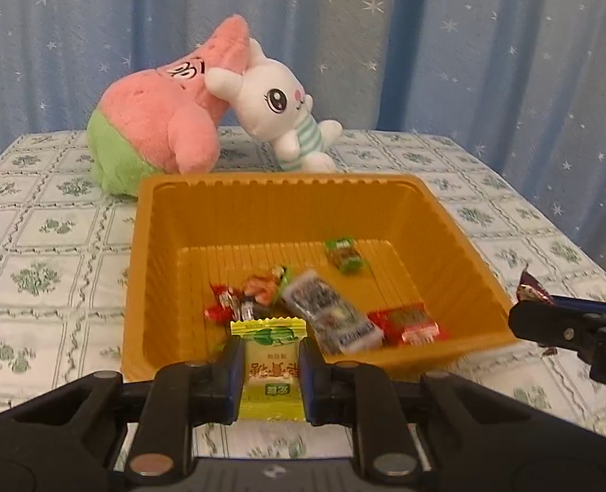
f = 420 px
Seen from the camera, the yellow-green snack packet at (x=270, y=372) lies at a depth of 0.138 m.
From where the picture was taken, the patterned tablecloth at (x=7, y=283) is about 0.306 m away.
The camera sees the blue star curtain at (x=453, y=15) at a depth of 0.667 m.
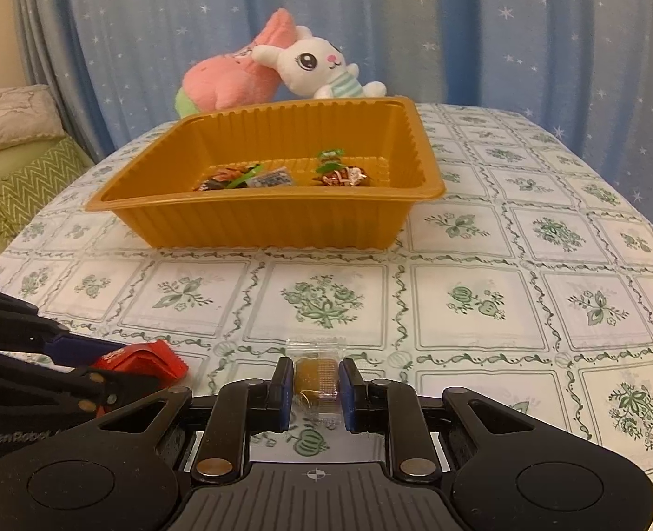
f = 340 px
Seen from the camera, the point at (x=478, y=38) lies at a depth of 0.574 m.
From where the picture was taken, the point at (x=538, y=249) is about 0.245 m away.
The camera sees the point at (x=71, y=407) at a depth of 0.088 m.
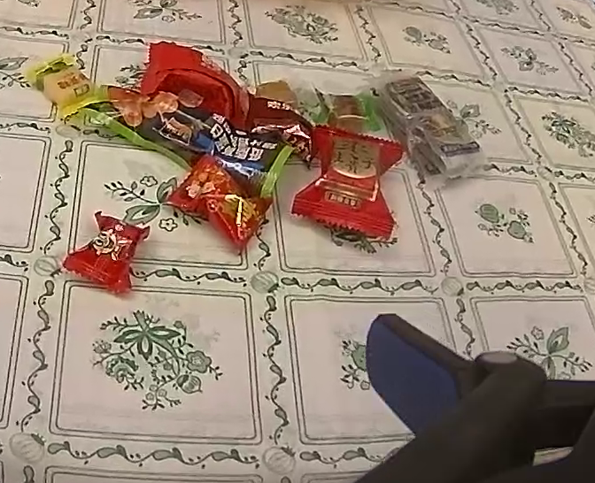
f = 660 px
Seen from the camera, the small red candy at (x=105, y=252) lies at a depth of 0.283 m.
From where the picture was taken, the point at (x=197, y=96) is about 0.358 m away.
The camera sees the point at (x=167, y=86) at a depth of 0.349 m.
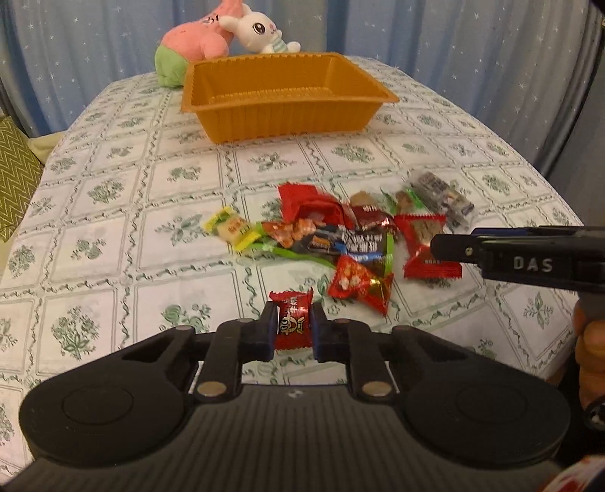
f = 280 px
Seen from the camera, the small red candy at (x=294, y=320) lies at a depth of 0.138 m.
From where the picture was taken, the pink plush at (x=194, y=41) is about 0.407 m away.
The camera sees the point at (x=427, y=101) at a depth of 0.493 m.
